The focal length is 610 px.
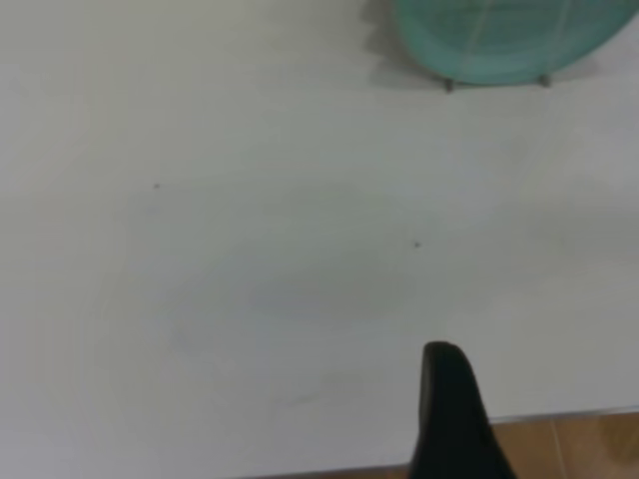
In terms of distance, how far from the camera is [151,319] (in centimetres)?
44.7

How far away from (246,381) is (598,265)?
0.888 feet

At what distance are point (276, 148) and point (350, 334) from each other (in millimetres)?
175

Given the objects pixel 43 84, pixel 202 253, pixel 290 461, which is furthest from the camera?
pixel 43 84

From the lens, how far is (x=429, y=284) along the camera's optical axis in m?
0.453

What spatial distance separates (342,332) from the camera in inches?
17.26

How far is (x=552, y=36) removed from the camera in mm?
501

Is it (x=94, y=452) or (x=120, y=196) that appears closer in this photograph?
(x=94, y=452)

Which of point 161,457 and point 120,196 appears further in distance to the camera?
point 120,196

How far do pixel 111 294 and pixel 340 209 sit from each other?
0.609ft

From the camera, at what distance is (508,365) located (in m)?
0.425

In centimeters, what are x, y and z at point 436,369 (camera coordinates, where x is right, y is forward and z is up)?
(2.0, 11.0, -2.2)

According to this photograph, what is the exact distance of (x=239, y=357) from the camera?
17.03 inches

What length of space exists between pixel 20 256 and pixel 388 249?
0.282 meters

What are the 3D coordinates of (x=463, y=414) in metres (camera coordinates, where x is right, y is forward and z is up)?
(0.021, 0.095, -0.026)

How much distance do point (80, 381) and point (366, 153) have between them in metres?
0.279

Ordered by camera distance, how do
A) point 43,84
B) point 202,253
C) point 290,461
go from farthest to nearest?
point 43,84, point 202,253, point 290,461

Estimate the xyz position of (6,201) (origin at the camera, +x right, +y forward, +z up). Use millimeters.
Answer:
(-256, 495, 37)

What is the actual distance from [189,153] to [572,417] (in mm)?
353

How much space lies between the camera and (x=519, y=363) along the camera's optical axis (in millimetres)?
426

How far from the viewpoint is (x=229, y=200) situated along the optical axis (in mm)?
491

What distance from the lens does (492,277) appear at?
17.89 inches

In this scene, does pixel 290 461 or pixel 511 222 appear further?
pixel 511 222
